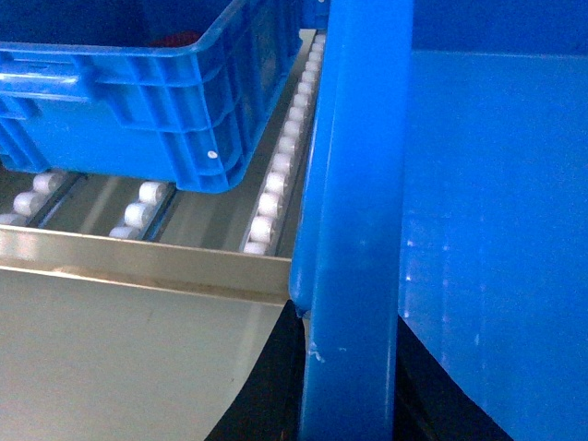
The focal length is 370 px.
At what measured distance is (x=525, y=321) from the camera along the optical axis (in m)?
0.208

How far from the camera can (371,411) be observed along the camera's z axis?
0.199 feet

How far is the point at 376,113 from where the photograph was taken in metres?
0.073

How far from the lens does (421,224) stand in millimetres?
241

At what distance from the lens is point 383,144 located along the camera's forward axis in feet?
0.235

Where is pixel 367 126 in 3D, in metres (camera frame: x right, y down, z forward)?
(0.014, -0.018, 0.072)

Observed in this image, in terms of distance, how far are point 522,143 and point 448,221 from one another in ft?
0.259

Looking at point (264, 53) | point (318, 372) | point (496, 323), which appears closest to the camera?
point (318, 372)

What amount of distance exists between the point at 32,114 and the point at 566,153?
1.560 feet

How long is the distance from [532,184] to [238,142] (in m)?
0.290

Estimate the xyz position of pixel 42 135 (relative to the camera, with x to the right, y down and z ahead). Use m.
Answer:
(-0.273, -0.093, 0.413)

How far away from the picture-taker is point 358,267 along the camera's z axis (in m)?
0.066

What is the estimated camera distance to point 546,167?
0.790 ft

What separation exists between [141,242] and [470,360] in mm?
303

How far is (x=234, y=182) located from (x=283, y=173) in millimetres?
57

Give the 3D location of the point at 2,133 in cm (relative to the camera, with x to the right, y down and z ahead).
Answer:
(-31.8, -9.5, 41.5)

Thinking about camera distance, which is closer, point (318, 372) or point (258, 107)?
point (318, 372)

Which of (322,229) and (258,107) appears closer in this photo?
(322,229)

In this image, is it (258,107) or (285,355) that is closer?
(285,355)

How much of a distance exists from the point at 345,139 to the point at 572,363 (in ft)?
0.677

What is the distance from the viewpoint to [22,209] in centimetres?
43.2

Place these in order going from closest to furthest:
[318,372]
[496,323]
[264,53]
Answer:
[318,372] → [496,323] → [264,53]

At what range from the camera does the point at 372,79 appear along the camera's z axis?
0.245 feet
